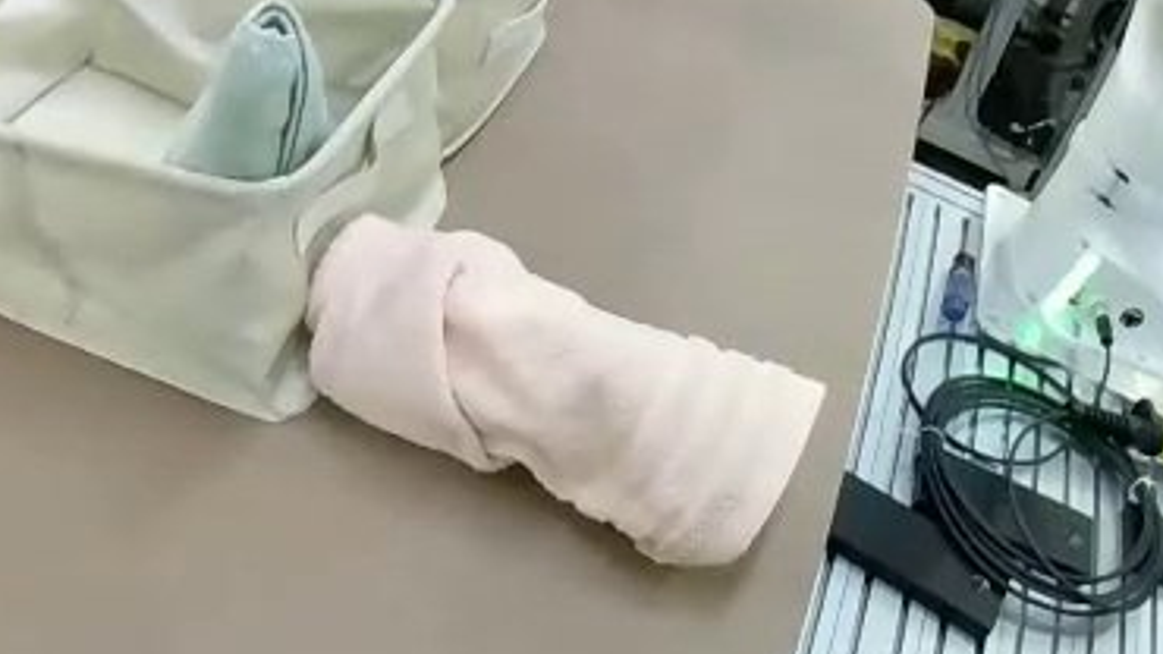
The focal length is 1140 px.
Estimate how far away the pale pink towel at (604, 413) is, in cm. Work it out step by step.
True size ≈ 23.7 cm
Endpoints: (310, 286), (783, 491)
Size in the image = sqrt((783 - 310)^2 + (491 - 286)^2) = 516 px
Depth = focal length * true size / size in the image = 1140 * 23.7 / 516 = 52.4 cm
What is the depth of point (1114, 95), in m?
0.806
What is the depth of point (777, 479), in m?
0.501
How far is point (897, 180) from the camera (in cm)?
77.7
